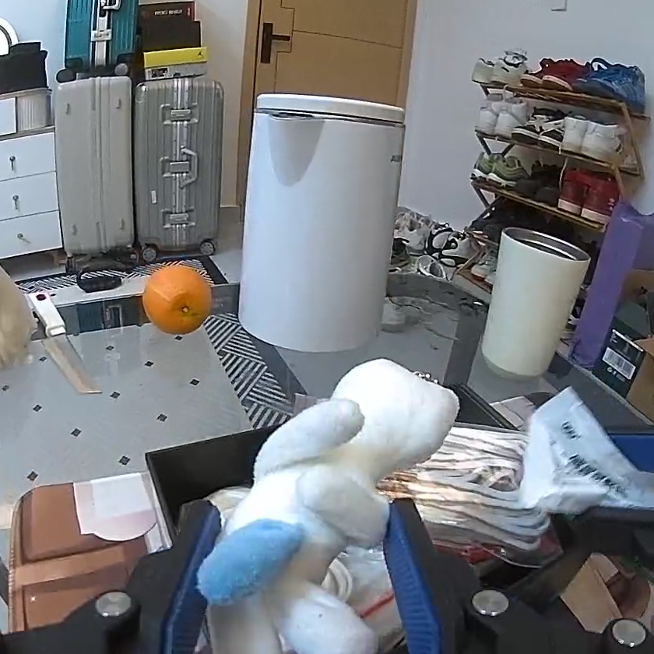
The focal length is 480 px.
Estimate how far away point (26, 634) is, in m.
0.070
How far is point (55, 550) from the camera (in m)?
0.223
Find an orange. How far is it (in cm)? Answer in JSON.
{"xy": [174, 297], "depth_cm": 39.9}
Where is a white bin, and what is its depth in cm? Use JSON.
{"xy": [326, 160], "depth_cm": 34.3}
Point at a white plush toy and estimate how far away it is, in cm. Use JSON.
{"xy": [313, 501], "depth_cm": 10.6}
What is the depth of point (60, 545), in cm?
22.7
